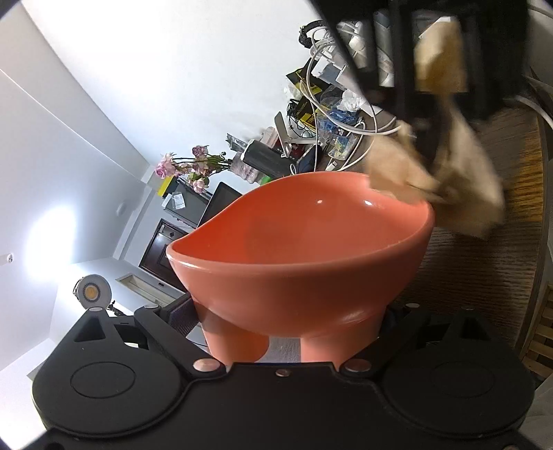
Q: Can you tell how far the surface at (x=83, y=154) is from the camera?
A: It's roughly 211.8 cm from the lens.
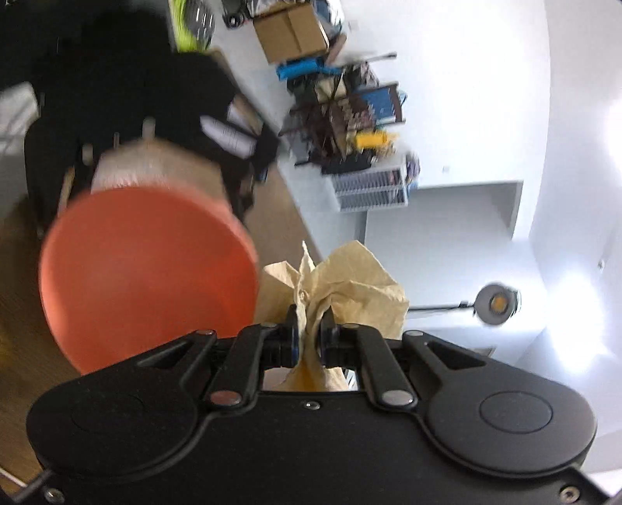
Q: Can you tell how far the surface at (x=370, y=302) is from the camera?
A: It's roughly 13.4 cm from the lens.
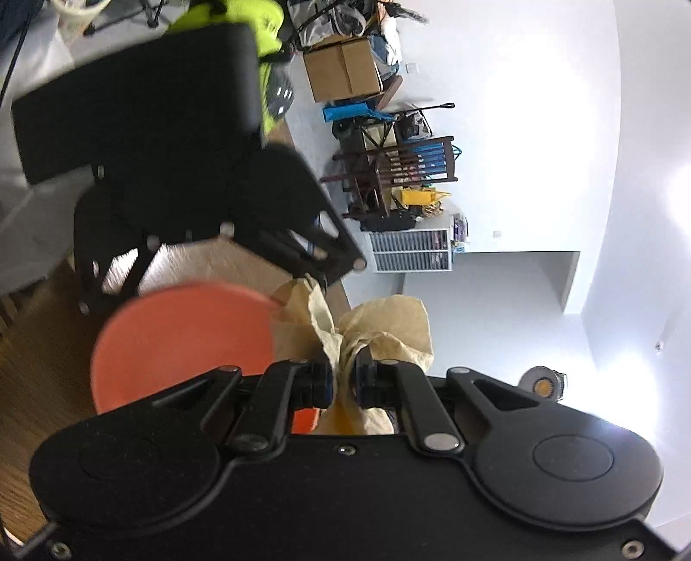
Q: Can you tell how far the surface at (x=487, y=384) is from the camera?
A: It's roughly 8.2 cm from the lens.
